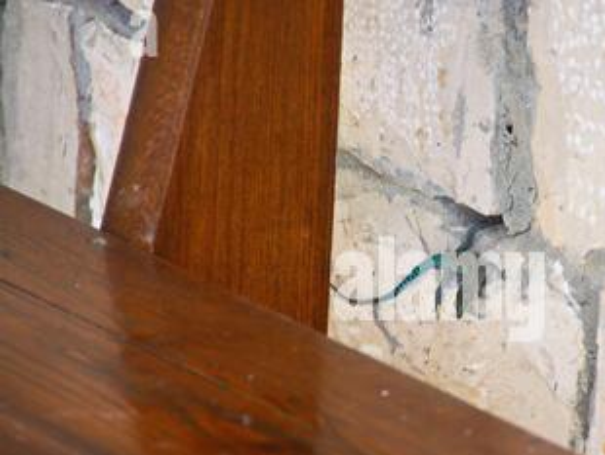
Say the depth of the green lizard at pixel (422, 268). Measure in feet. Tell me briefly.
Roughly 8.6 feet from the viewpoint.
What would the beige stone at pixel (447, 338) measure tip to tip in feet? Tell me briefly.
Around 1.0 feet long.
